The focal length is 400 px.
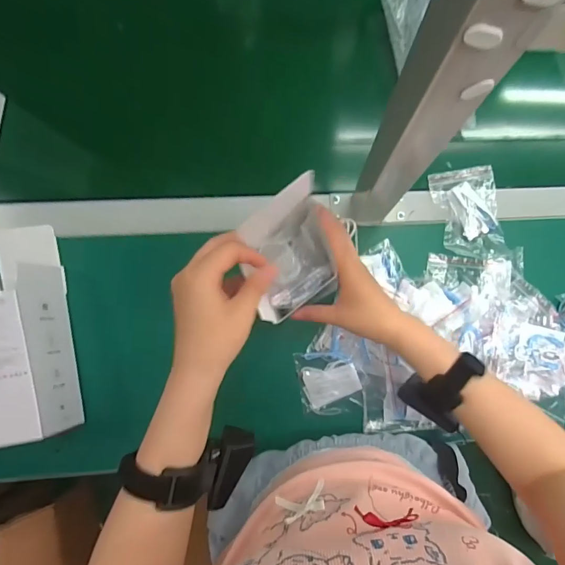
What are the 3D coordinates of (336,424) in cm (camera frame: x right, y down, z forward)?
(7.4, 18.8, 50.3)

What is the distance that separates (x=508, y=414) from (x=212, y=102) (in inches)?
34.31

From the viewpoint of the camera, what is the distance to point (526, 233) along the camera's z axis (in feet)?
2.29

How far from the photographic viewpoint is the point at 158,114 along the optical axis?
94.1cm

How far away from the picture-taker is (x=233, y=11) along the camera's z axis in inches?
27.82

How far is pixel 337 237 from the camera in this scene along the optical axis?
1.140 ft

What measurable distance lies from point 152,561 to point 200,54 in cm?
89.4

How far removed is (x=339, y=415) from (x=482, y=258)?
0.913 feet

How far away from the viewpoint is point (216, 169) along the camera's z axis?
1009 mm

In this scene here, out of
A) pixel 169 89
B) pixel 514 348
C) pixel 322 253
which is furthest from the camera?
pixel 169 89

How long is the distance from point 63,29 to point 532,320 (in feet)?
3.02

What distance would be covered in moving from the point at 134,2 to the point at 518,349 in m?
0.90

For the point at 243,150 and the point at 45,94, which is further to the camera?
the point at 243,150

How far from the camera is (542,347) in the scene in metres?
0.47

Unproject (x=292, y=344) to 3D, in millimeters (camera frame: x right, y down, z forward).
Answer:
(17, 83, 522)

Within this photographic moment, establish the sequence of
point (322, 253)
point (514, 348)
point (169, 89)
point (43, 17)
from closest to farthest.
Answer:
1. point (322, 253)
2. point (514, 348)
3. point (43, 17)
4. point (169, 89)

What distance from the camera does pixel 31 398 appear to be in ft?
1.51

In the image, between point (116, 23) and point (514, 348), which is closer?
point (514, 348)

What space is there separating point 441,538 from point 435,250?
1.230 feet

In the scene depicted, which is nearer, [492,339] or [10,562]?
[492,339]

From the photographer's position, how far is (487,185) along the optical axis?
50.4cm

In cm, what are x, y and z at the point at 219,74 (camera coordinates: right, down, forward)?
(-12.0, -43.0, 91.6)

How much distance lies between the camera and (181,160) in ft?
3.23
